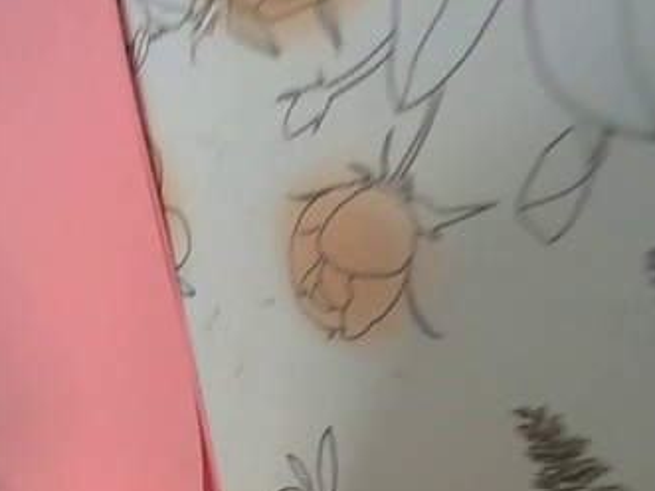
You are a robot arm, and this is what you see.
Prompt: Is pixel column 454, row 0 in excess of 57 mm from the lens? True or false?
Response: true

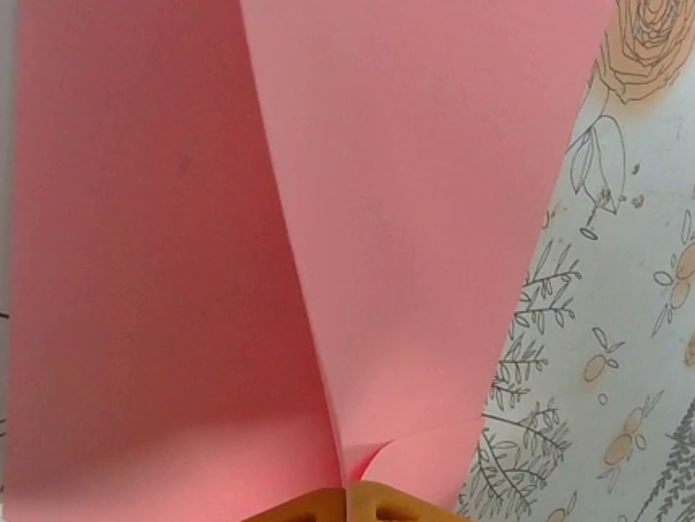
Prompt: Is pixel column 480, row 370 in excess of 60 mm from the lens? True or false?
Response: true

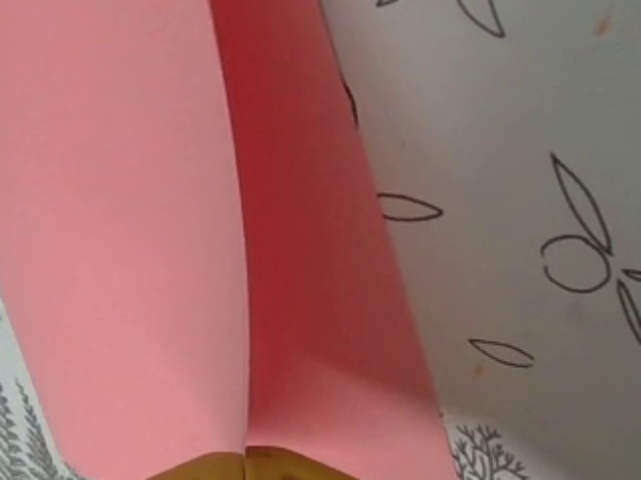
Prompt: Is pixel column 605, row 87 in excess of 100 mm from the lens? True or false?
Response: false

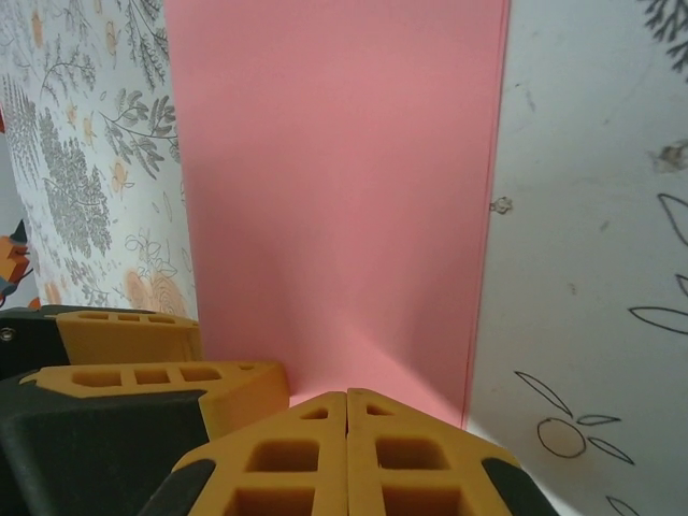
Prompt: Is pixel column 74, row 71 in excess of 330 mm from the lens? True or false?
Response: false

